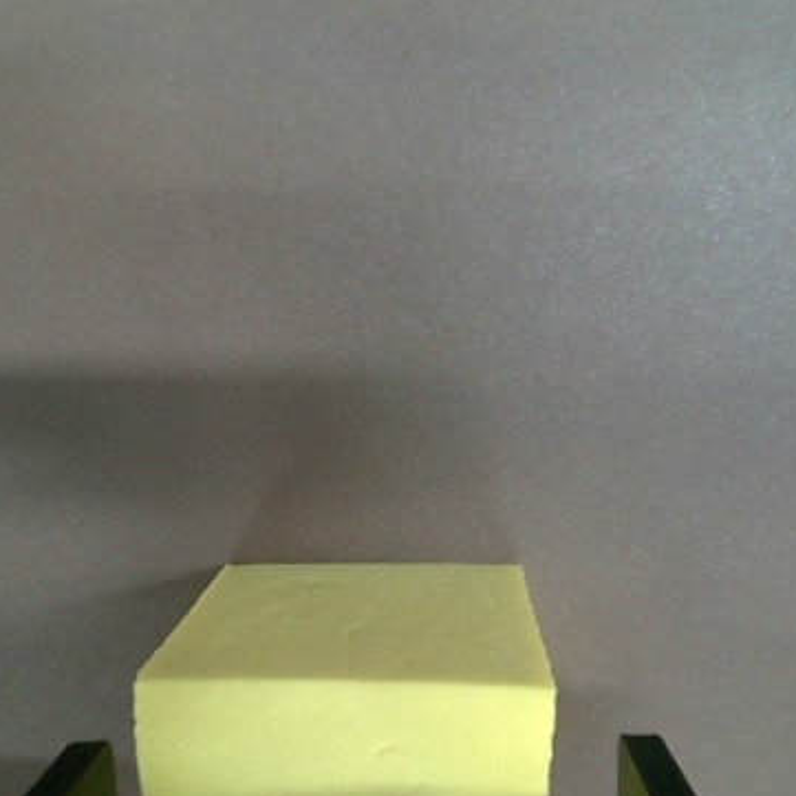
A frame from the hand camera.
Q: Looking at this frame, how far are the fingertips from the yellow block @ (342, 719)?
A: 4.8 cm.
